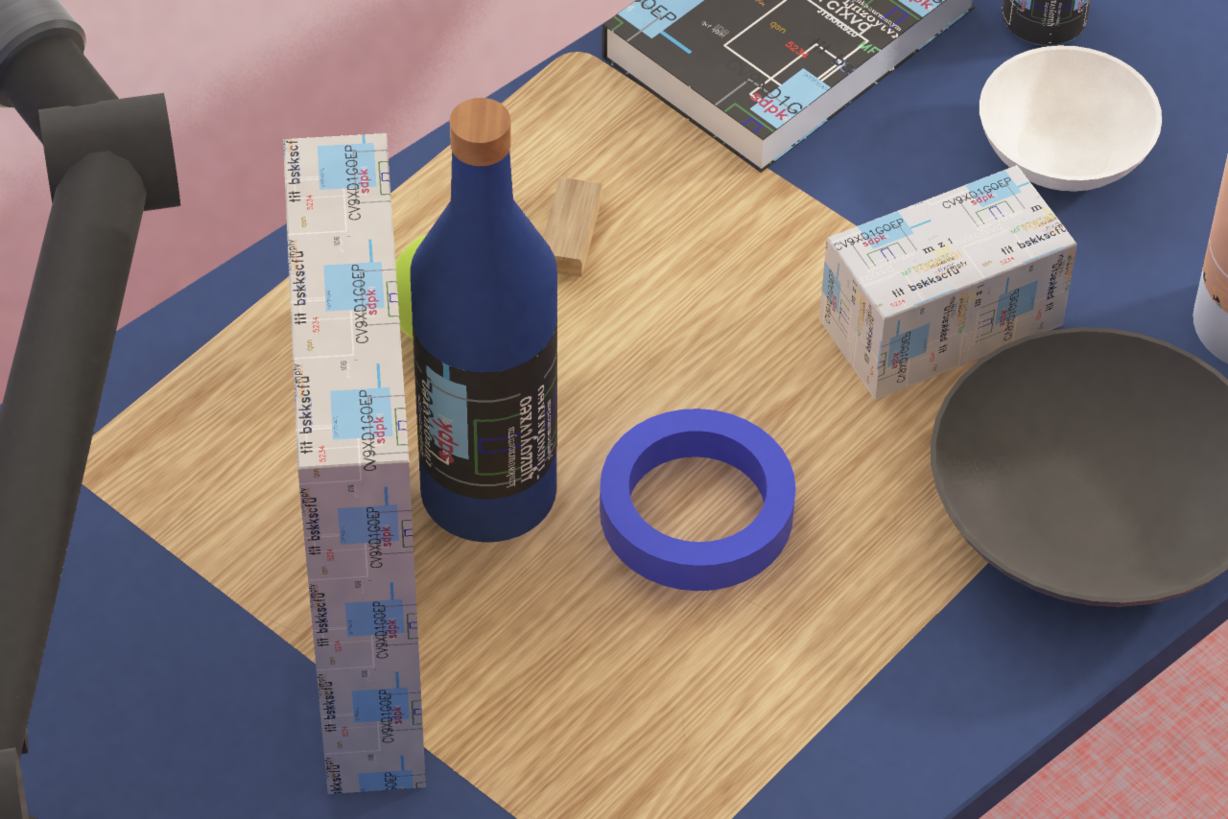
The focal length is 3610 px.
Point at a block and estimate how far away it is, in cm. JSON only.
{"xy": [573, 222], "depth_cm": 210.7}
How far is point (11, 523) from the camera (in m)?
1.650
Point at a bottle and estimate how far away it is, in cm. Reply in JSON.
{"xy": [484, 344], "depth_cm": 184.7}
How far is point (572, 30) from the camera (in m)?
2.771
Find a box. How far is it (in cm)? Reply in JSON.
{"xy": [354, 460], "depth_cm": 166.2}
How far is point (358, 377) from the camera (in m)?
1.692
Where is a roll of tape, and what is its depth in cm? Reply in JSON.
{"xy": [691, 556], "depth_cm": 195.0}
